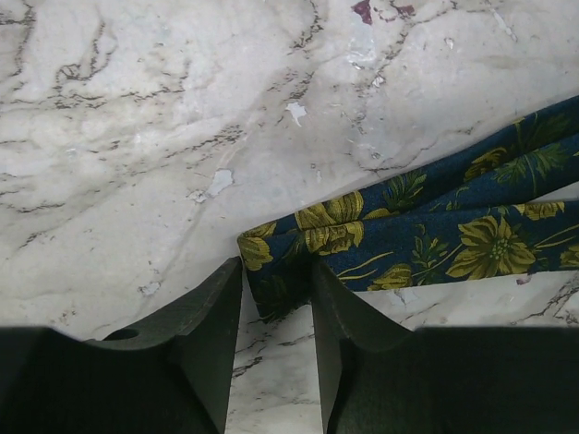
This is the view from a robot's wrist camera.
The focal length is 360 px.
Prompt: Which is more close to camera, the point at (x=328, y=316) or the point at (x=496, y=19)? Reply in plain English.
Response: The point at (x=328, y=316), by the look of it.

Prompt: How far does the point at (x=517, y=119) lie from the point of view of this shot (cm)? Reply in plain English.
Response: Its depth is about 15.5 centimeters.

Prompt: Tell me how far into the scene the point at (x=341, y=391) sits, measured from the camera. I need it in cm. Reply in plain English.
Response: Roughly 6.4 centimeters from the viewpoint.

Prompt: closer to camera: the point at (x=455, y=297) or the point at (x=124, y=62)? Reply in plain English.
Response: Going with the point at (x=124, y=62).

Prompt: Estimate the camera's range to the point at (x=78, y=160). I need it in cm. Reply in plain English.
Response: I'd say 13.9 centimeters.

